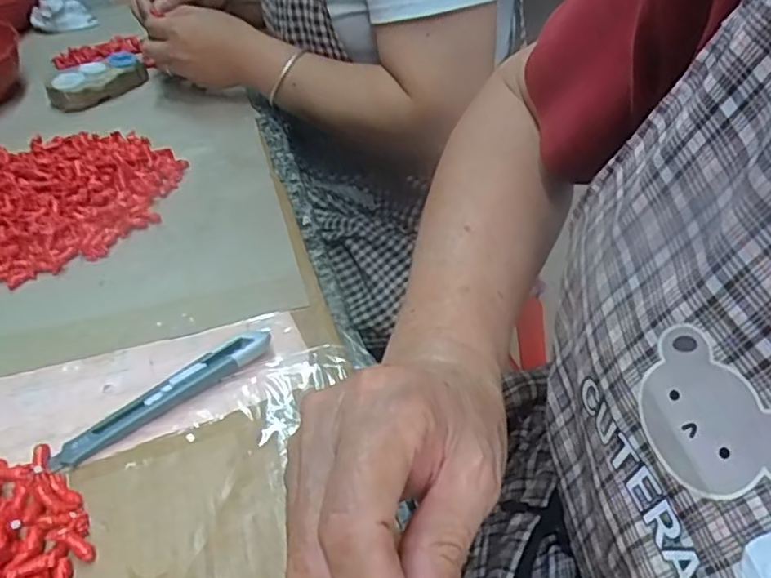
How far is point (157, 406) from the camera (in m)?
0.34
